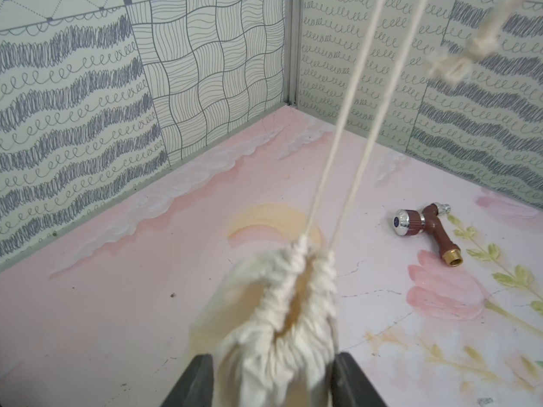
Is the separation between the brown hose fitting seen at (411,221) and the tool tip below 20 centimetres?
no
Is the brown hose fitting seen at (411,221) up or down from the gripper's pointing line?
down
